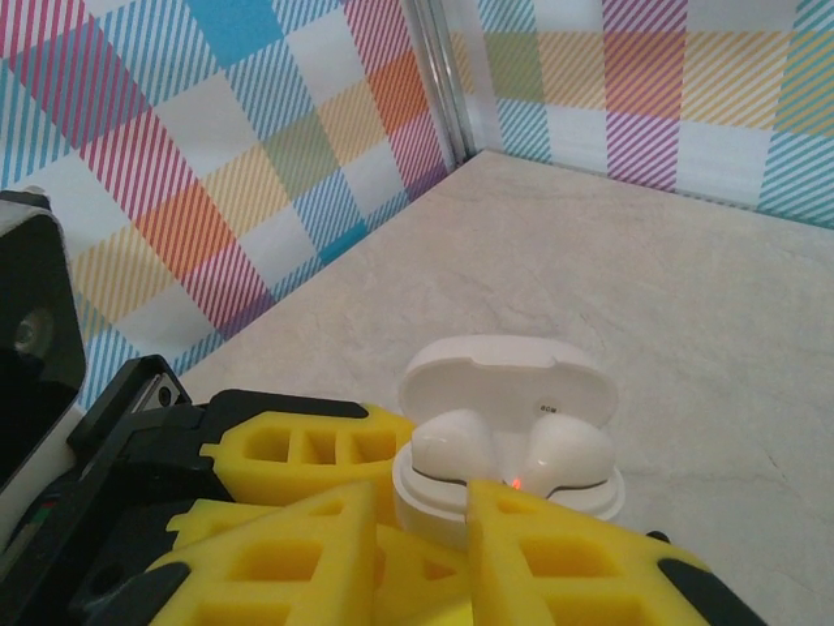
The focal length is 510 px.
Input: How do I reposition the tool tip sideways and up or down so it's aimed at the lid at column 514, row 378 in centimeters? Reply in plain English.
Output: You point straight at the lid at column 514, row 378 after moving 1.9 cm right and 1.6 cm up.
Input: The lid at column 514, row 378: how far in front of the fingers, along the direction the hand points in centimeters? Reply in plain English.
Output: The axial distance from the jaws to the lid at column 514, row 378 is 1.9 cm.
